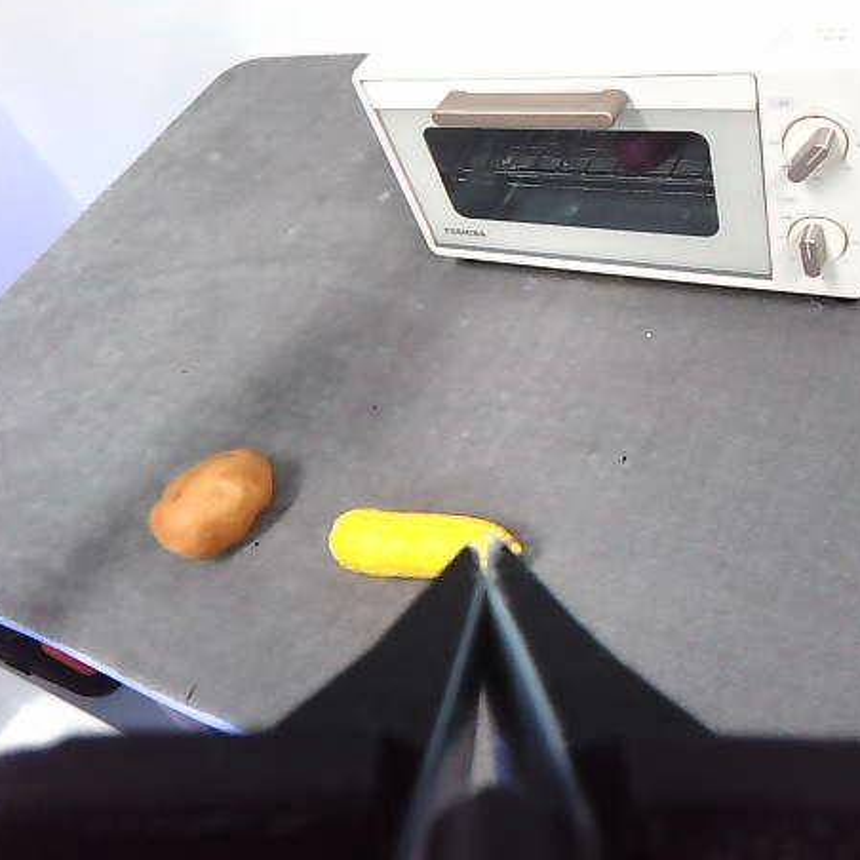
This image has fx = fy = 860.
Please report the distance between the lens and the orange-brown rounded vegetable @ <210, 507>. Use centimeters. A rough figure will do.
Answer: 61
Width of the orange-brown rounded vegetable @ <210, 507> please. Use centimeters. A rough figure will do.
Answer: 6
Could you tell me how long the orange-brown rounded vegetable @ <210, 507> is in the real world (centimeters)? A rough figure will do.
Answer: 9
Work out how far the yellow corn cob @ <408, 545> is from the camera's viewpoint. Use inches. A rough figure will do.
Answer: 22
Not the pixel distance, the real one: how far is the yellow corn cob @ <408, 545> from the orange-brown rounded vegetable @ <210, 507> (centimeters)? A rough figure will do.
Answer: 16
